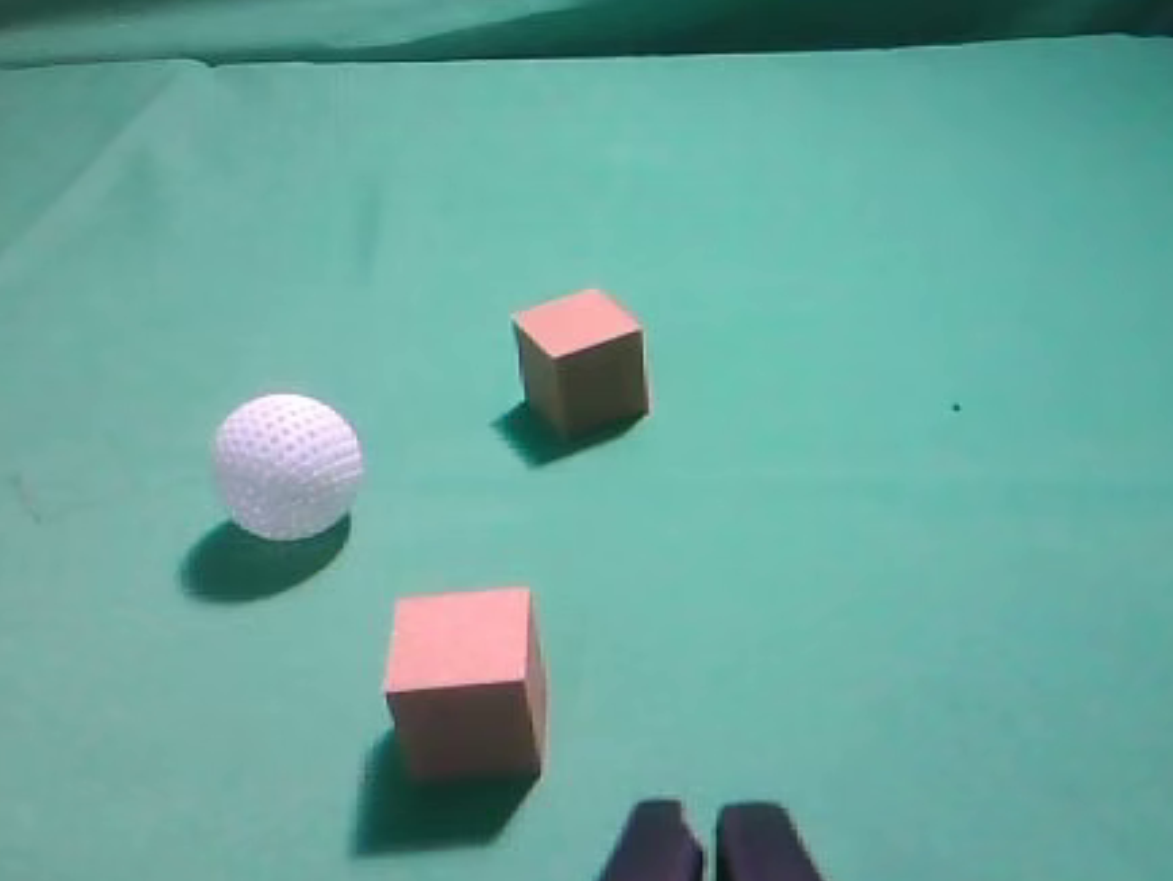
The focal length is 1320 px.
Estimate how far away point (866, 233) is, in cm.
49.3
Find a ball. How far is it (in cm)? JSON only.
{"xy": [290, 466], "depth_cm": 34.8}
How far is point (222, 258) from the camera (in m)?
0.517
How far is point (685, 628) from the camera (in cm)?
33.2
